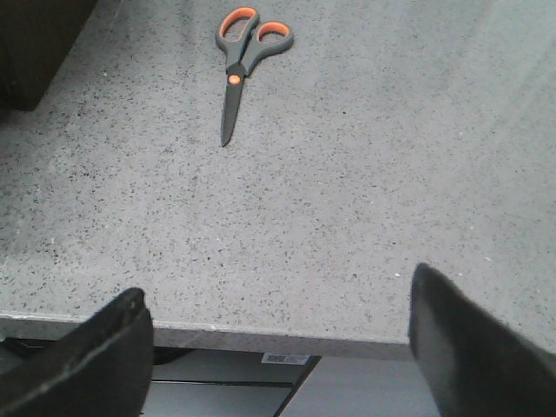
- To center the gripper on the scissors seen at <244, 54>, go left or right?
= left
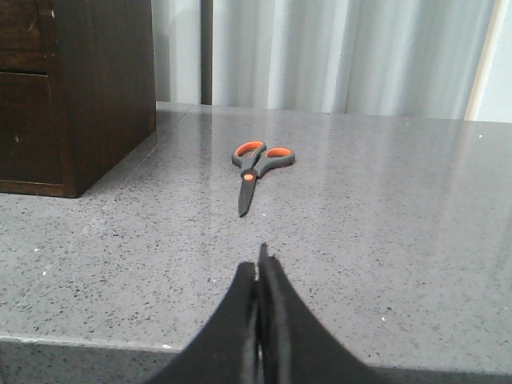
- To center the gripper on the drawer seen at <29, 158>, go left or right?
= left
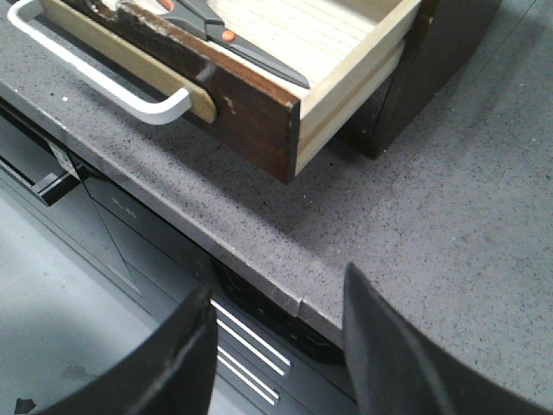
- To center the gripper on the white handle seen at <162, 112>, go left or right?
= left
